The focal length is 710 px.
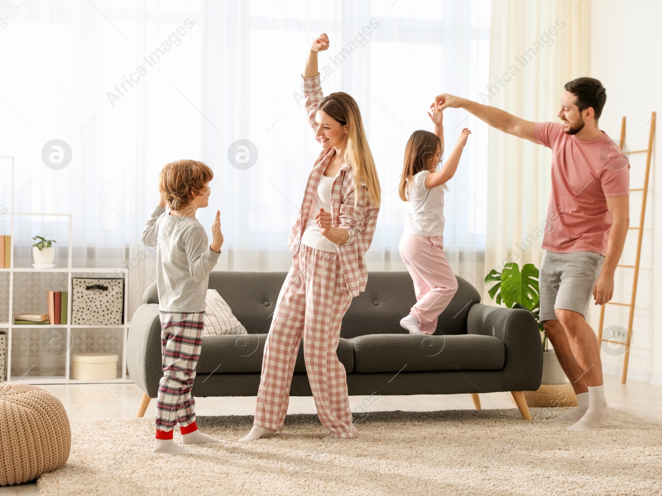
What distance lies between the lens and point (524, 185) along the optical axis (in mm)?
5380

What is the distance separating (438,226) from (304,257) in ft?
3.43

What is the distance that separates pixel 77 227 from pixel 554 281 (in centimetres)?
305

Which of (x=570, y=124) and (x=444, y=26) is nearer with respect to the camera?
(x=570, y=124)

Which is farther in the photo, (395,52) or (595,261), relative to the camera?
(395,52)

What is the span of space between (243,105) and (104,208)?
116cm

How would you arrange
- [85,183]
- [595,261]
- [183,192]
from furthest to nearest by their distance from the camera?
1. [85,183]
2. [595,261]
3. [183,192]

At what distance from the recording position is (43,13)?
4.63m

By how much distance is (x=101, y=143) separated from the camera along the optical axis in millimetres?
4675

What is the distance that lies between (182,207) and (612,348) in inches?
141

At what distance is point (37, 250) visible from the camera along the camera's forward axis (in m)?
4.43

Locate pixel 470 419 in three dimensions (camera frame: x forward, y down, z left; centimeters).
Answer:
(337, 81, -66)

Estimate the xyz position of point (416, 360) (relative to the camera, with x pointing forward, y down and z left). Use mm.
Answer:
(3196, 505, -382)

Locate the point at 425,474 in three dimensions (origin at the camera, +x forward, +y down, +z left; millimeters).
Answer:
(2359, 751, -314)

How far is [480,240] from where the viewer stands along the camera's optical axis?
5339 mm

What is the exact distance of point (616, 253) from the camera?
9.80 ft

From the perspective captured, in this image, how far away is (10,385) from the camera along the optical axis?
7.97ft

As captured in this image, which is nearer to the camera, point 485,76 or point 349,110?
point 349,110

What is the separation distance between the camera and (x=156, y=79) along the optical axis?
188 inches

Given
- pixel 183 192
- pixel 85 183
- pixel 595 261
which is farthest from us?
pixel 85 183

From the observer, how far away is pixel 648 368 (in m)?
4.69

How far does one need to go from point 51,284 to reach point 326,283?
8.65ft

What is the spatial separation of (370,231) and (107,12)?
2887mm
